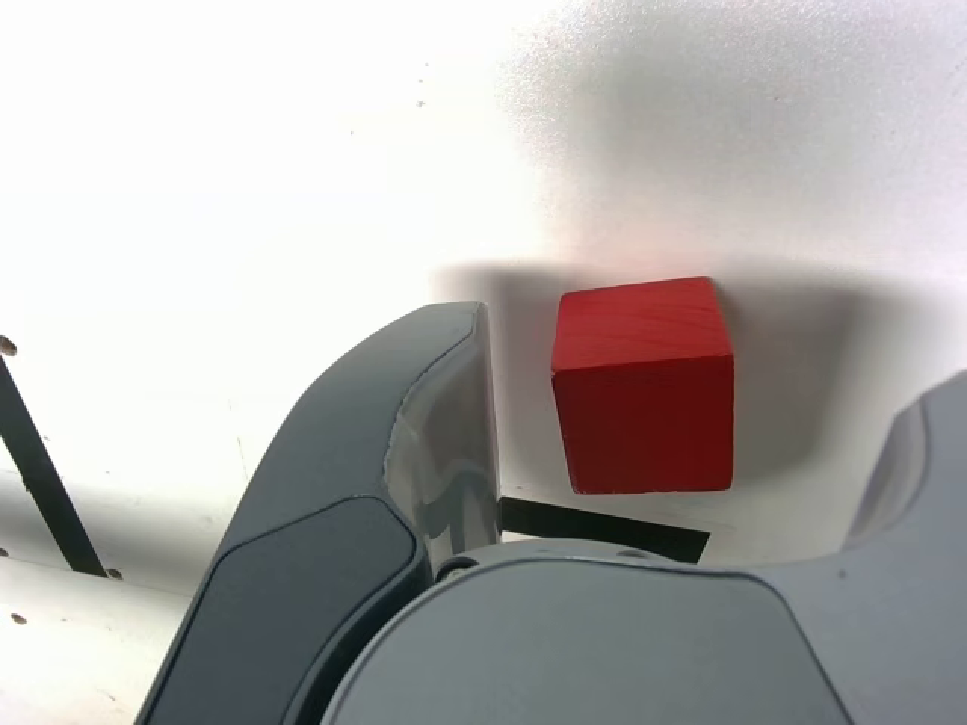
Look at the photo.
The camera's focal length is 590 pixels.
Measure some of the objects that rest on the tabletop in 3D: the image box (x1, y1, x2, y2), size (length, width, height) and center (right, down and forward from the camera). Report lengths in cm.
- red wooden cube: [551, 278, 734, 494], [4.0, 3.8, 4.3], [4.1, 0.4, 15.3] cm

